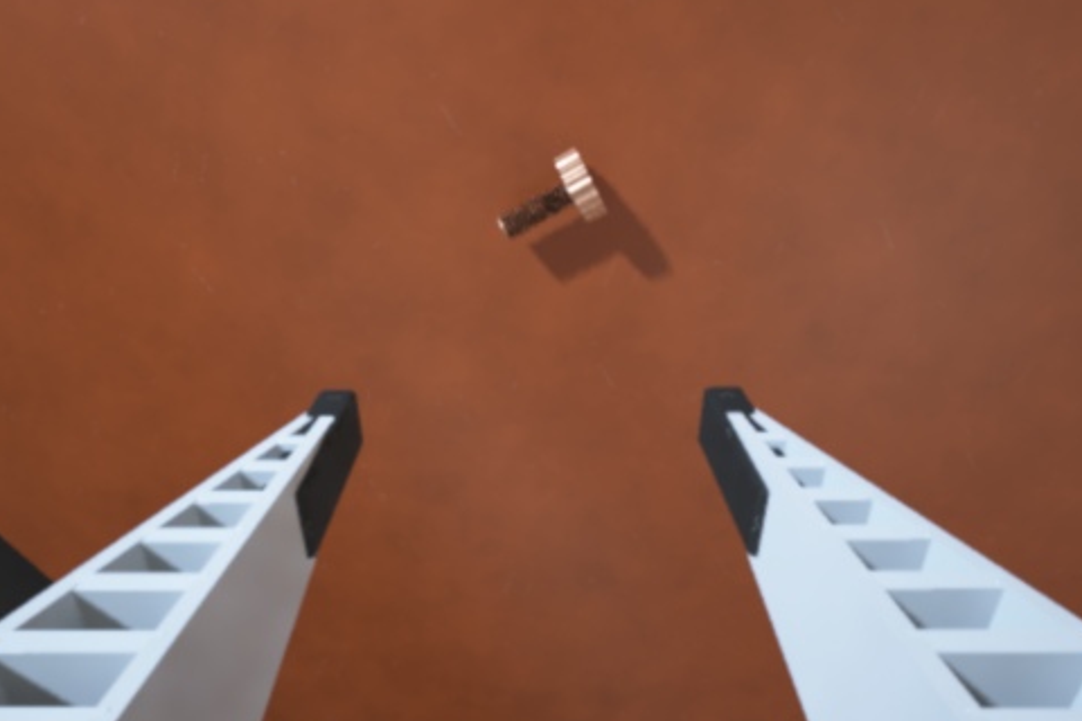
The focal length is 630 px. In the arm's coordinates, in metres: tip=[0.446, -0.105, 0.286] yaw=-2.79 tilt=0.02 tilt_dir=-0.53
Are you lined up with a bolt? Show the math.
Bolt: at (555, 199)
Going straight down, the gripper lands at: (532, 203)
Gap right in the image ≈ 0.012 m
Gap up in the image ≈ 0.002 m
Image right, in the arm's axes = (cos(yaw), sin(yaw)) = (cos(-2.79), sin(-2.79)) = (-0.939, -0.344)
Image up, in the arm's axes = (-sin(yaw), cos(yaw)) = (0.344, -0.939)
Move = gap right × image right + gap up × image up = 0.012 × (-0.939, -0.344) + 0.002 × (0.344, -0.939) = (-0.011, -0.006) m
New position = tip + move = (0.446, -0.105) + (-0.011, -0.006) = (0.435, -0.111) m
Distance to move = √((-0.011)² + (-0.006)²) = 0.013 m
Lined up (within 0.02 m)? 0.013 < 0.02, so yes
